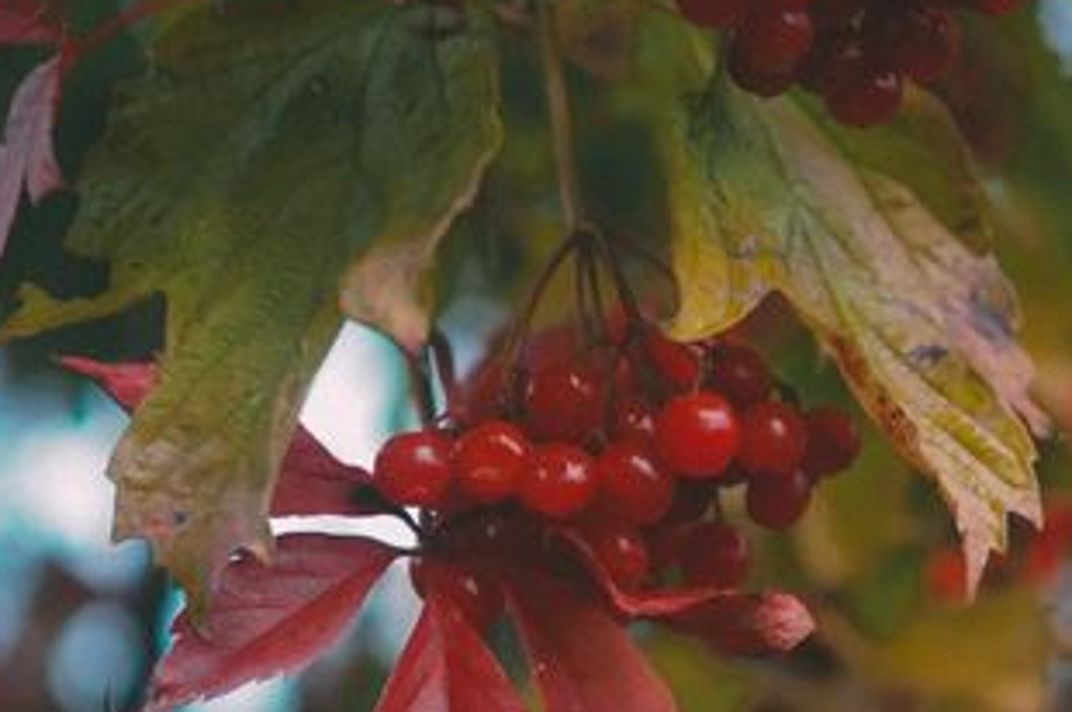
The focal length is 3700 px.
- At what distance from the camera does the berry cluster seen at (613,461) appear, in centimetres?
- 44.5cm or so.
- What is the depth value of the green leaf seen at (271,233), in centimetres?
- Approximately 44.0cm.
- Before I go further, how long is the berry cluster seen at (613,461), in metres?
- I make the berry cluster seen at (613,461) about 0.059m.
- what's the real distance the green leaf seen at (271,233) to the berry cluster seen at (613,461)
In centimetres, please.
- About 4.9cm apart.
